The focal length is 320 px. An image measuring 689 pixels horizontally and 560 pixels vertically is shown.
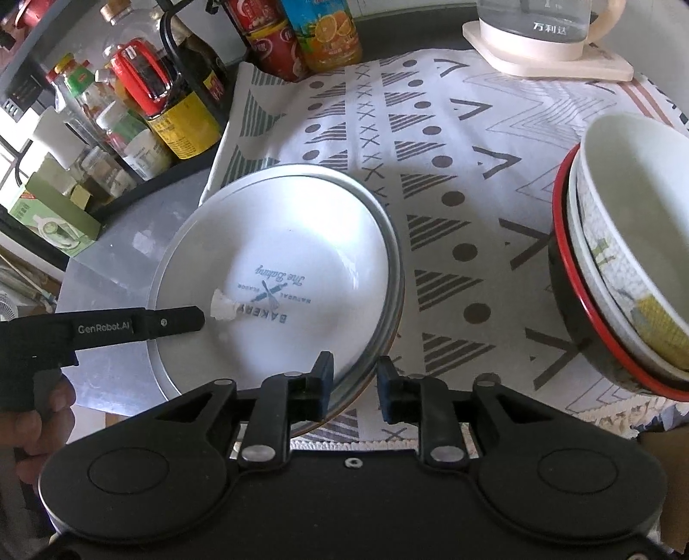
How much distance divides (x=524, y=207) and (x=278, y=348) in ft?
0.651

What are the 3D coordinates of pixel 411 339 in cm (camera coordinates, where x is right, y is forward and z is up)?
(3.6, 19.7, -3.4)

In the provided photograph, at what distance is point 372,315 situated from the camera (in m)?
0.157

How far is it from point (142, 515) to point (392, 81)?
405 millimetres

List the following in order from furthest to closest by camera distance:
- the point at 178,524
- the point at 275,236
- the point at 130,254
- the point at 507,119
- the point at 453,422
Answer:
the point at 130,254
the point at 507,119
the point at 275,236
the point at 453,422
the point at 178,524

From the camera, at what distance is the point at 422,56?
1.038ft

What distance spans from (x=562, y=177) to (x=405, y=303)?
0.127 metres

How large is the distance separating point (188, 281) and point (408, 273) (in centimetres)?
16.1

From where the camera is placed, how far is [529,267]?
0.191 meters

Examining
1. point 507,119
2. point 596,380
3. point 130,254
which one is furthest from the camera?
point 130,254

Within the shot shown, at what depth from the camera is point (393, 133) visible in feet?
0.914

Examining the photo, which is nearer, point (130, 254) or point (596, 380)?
point (596, 380)

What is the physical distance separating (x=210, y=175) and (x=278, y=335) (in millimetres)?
206

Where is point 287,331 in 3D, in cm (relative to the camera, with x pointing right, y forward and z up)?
(-4.0, 18.8, -2.8)

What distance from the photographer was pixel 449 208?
0.745 ft

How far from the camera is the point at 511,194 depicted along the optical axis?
21.6cm

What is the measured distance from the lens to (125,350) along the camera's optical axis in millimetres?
282

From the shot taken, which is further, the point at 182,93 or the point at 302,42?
the point at 302,42

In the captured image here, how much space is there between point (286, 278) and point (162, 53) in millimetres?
288

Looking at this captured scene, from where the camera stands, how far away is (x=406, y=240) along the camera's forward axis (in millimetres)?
228

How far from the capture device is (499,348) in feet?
0.587

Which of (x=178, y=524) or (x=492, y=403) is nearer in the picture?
(x=178, y=524)

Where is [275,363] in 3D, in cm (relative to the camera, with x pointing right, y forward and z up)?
(-4.6, 18.0, -4.6)
